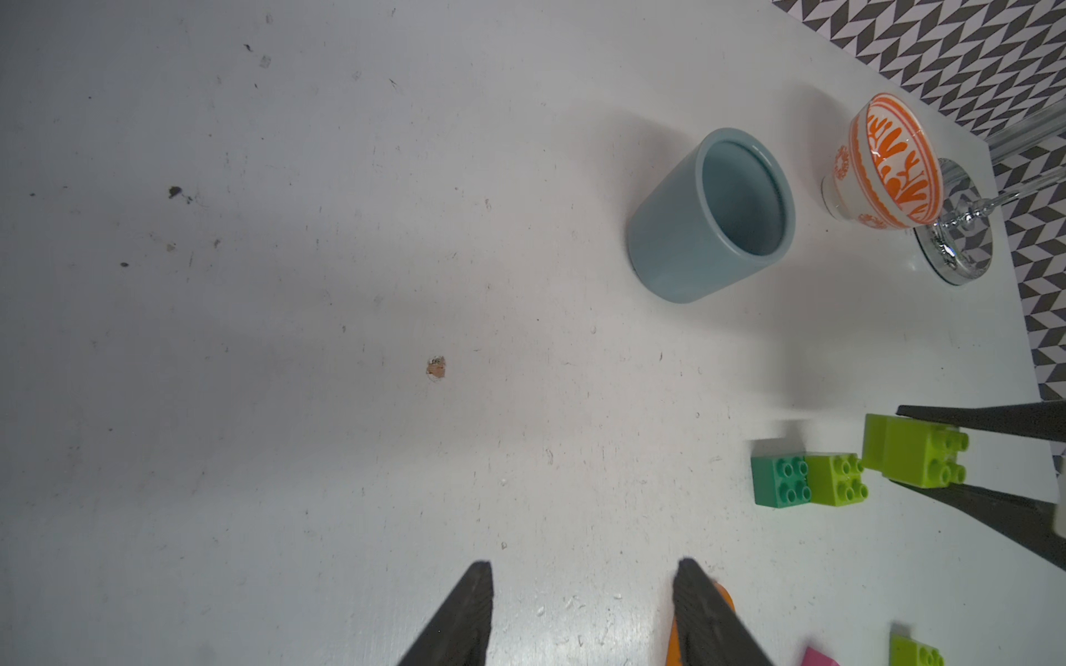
In a top-to-bottom list of what's in the photo, would the lime green brick at [834, 473] be placed after the grey-blue round cup? Answer in JSON.
Answer: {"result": "yes"}
If you cropped rows off the bottom of the photo one at a time, which of the lime green brick at [834, 473] or the grey-blue round cup would disappear first? Answer in JSON.
Answer: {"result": "the lime green brick"}
If told to leave out the wider object, which of the grey-blue round cup or the lime green brick at [834, 473] would you keep? Answer in JSON.
Answer: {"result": "the lime green brick"}
A slot cut to match the width of the grey-blue round cup is used for the lime green brick at [834, 473]. Is the slot too narrow or too wide for it? Answer in JSON.
Answer: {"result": "too wide"}
Should someone behind the camera, looking the same way, grab the grey-blue round cup with their right or left hand to avoid reaching across their body? Answer in JSON.
Answer: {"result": "right"}
